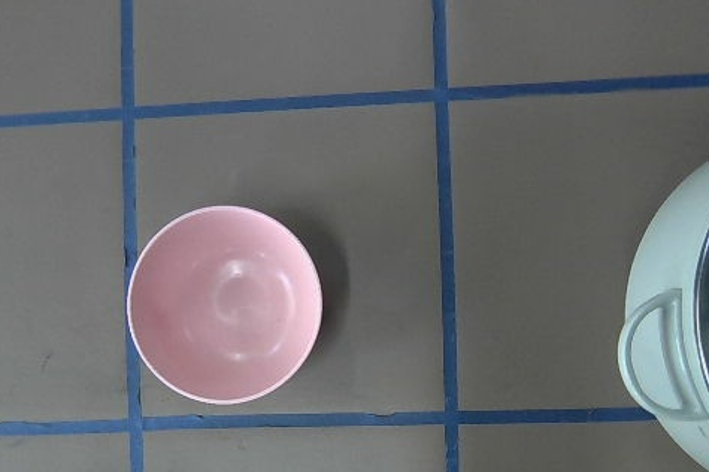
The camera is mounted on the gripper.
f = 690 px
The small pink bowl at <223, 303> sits 51.6 cm from the camera.
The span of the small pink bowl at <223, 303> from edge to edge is 13.4 cm.
